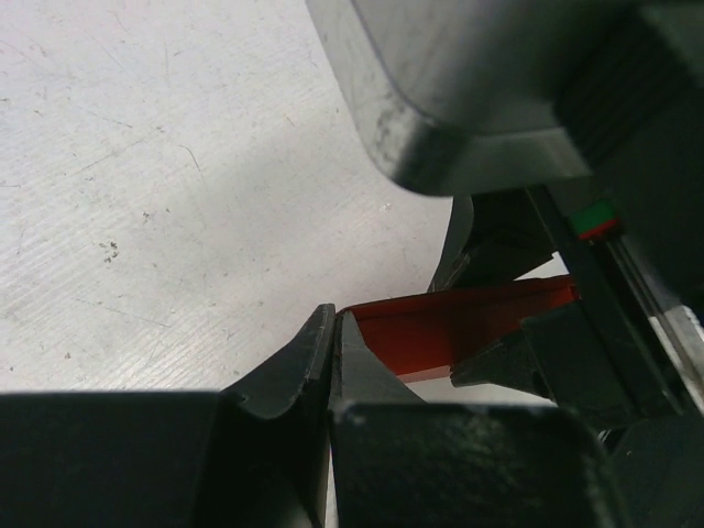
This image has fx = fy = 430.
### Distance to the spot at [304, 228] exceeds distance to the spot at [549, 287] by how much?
3.3 in.

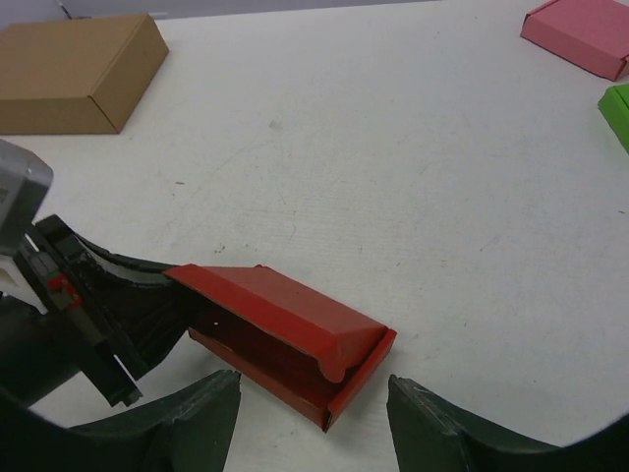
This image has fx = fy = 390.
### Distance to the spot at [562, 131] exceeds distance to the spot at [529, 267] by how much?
2.6 in.

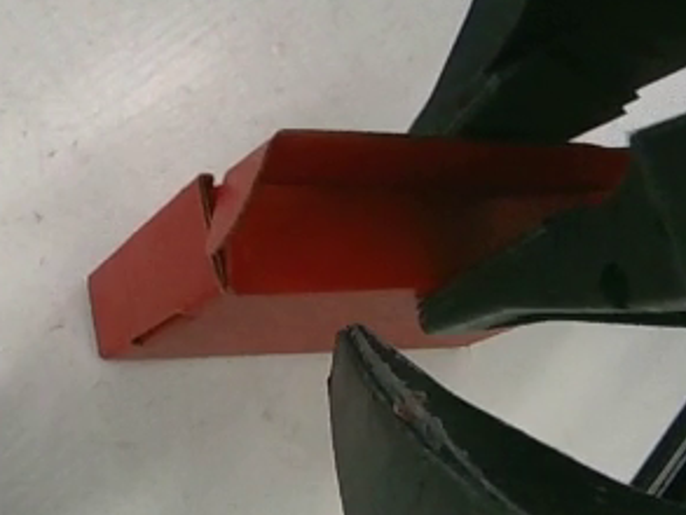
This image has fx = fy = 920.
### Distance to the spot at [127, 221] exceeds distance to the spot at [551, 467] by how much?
6.8 in.

